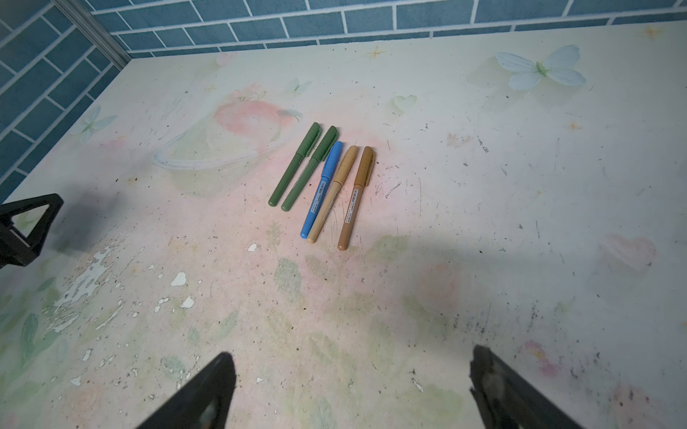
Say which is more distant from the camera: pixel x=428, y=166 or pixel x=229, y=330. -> Pixel x=428, y=166.
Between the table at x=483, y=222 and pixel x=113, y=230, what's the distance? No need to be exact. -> 52 cm.
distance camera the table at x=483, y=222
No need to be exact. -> 26 cm.
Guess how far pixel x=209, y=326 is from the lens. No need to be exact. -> 27 cm.
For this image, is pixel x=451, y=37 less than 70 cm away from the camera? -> Yes.
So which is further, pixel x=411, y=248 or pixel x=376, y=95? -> Pixel x=376, y=95.
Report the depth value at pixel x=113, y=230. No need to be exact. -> 37 cm.
